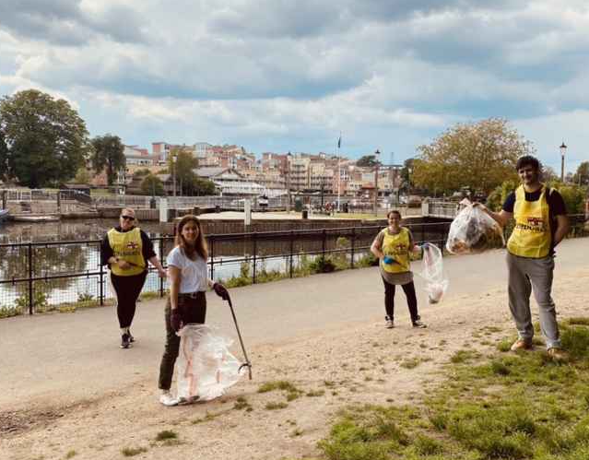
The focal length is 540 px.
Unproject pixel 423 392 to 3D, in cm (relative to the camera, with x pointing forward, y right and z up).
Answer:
(498, 118, -148)

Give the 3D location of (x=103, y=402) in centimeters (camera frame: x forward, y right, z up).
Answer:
(515, -182, -164)

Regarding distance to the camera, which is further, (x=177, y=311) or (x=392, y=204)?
(x=392, y=204)

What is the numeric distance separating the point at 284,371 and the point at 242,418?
59.1 inches

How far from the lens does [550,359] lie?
5.73 metres

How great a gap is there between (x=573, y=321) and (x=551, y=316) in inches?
69.0

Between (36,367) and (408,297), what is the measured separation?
5.04m

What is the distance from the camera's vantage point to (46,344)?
7485 mm

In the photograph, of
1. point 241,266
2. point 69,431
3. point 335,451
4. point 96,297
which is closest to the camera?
point 335,451

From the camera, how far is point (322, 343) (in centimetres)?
722

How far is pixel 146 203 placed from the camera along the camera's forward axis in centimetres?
7862

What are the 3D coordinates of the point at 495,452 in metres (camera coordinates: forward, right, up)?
(3.66, 1.34, -1.49)

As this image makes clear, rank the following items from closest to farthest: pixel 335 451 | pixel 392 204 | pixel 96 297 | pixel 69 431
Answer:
1. pixel 335 451
2. pixel 69 431
3. pixel 96 297
4. pixel 392 204

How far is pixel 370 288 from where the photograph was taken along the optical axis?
12.3 m

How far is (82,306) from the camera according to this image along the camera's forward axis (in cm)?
1013

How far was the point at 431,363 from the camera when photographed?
233 inches

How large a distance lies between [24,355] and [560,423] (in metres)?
6.16

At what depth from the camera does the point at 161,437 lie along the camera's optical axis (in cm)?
398

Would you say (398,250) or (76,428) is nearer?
(76,428)

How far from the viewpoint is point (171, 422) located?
4.39 metres

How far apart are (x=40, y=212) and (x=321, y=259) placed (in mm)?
63307

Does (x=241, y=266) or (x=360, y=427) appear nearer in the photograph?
(x=360, y=427)

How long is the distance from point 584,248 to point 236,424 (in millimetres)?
18988
